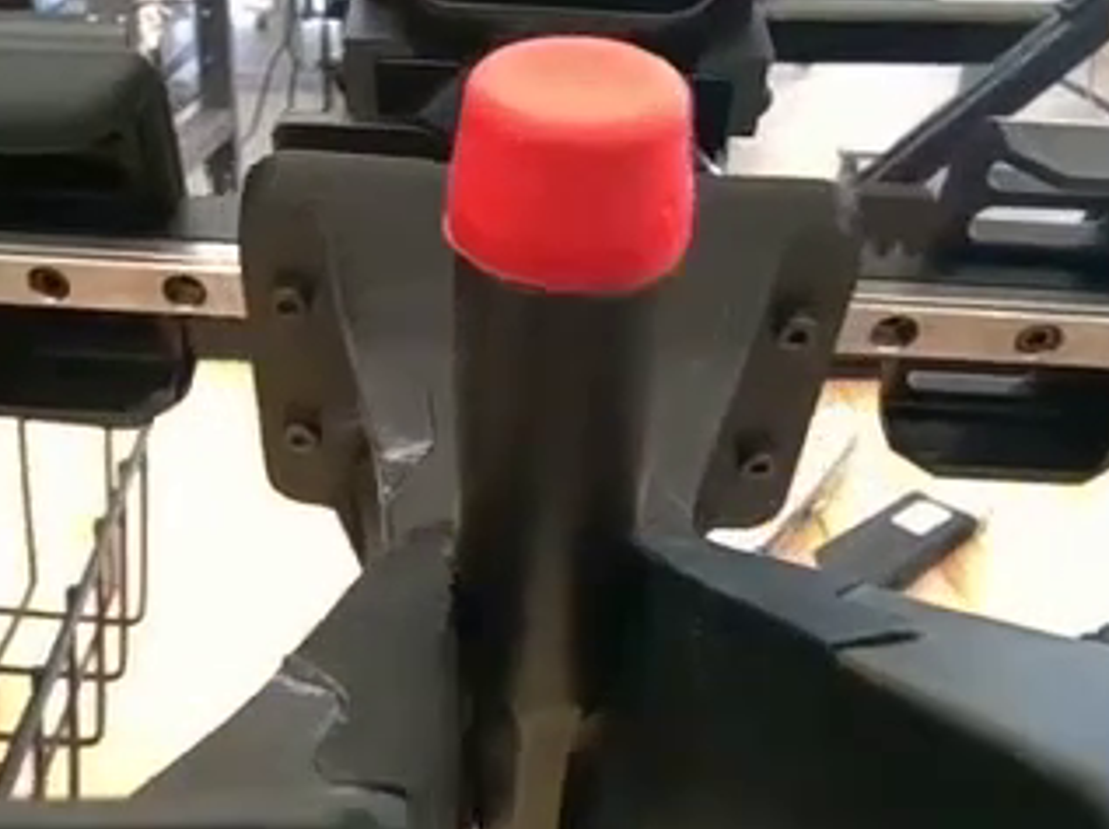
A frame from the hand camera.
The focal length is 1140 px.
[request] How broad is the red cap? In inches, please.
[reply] 0.6
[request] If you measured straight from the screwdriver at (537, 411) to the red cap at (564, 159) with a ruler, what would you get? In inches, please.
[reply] 0.7
